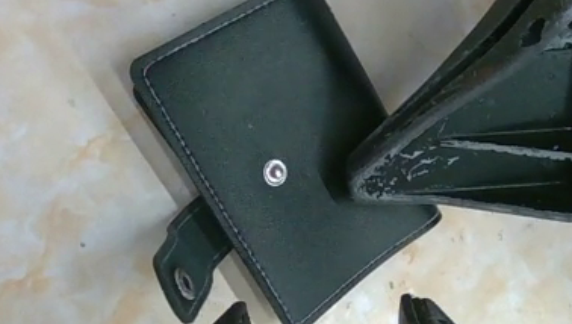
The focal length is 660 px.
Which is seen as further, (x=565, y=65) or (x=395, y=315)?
(x=395, y=315)

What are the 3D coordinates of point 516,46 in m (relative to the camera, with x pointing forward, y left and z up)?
(0.187, -0.066, 0.033)

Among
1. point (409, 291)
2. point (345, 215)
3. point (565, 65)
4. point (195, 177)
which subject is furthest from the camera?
point (409, 291)

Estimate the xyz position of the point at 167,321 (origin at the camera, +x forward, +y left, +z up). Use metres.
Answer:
(0.217, 0.039, -0.053)

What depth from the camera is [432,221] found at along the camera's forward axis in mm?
254

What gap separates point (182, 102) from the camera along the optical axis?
0.21m

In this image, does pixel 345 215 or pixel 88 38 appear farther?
pixel 345 215

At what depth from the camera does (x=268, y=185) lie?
0.22m

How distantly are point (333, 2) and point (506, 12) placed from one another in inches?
2.87

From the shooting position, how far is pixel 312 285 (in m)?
0.23

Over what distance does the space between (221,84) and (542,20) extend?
0.10m

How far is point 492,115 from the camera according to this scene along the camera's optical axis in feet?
0.67

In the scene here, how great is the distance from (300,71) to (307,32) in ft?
0.05

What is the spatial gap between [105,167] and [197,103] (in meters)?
0.04

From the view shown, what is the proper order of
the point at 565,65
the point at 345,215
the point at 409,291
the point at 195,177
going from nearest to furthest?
1. the point at 565,65
2. the point at 195,177
3. the point at 345,215
4. the point at 409,291

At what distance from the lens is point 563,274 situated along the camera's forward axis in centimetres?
29.7

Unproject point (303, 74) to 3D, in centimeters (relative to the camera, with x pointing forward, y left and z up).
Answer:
(23.0, -0.7, 2.9)

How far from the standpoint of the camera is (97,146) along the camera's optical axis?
0.694 ft

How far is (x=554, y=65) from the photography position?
0.628 feet

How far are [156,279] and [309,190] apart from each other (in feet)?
0.20

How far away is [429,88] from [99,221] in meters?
0.11

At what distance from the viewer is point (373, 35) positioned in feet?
0.85

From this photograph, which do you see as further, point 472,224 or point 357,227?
point 472,224
